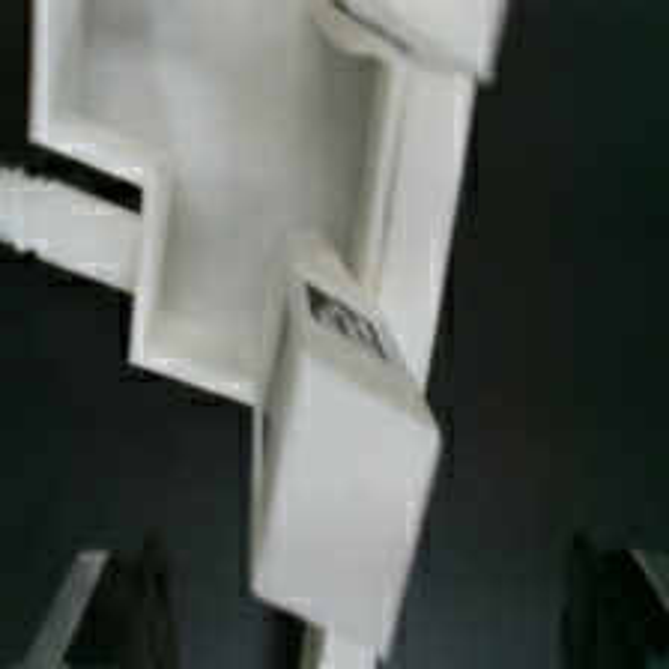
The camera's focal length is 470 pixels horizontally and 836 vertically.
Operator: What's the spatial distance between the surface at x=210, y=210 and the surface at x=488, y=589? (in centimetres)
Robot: ~15.0 centimetres
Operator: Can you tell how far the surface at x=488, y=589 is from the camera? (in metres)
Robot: ~0.212 metres
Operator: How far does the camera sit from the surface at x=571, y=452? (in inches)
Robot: ~8.1 inches
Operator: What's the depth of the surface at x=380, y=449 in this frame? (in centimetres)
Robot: ~9.4 centimetres
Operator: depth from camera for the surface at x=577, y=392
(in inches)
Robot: ~7.9 inches
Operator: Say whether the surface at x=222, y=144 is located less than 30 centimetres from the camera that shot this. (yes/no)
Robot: yes
